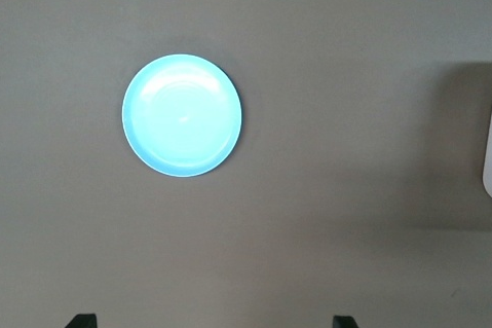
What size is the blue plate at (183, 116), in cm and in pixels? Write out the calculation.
Real span: about 18.3 cm
Edges: (181, 55), (181, 176)
Span in pixels = 176 - 55 = 121 px
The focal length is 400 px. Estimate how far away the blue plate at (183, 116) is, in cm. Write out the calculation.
Depth = focal length * real span / span in pixels = 400 * 18.3 / 121 = 60.5 cm
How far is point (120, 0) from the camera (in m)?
0.598
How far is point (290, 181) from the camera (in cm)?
63.5
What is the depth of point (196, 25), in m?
0.598
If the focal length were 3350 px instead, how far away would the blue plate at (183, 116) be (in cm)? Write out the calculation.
Depth = focal length * real span / span in pixels = 3350 * 18.3 / 121 = 506.7 cm
